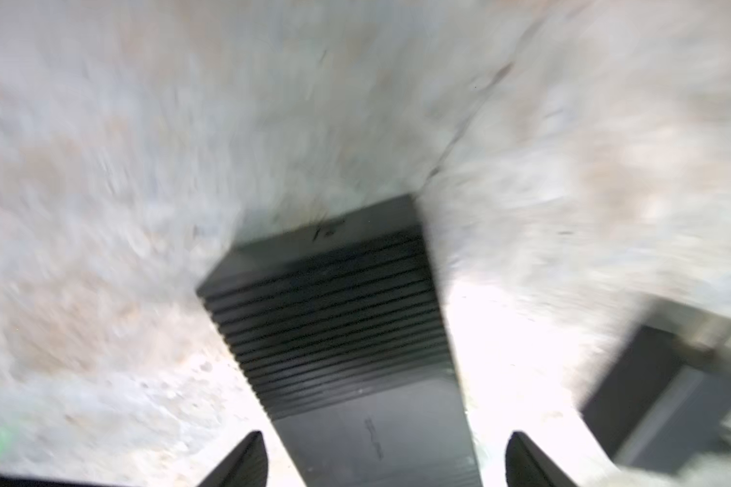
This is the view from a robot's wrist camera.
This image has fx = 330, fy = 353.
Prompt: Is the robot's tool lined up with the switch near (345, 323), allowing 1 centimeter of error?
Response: no

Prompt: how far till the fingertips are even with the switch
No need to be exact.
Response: 2 centimeters from the fingertips.

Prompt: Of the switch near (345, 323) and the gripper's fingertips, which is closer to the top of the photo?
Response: The switch near (345, 323) is nearer the top of the photo than the gripper's fingertips.

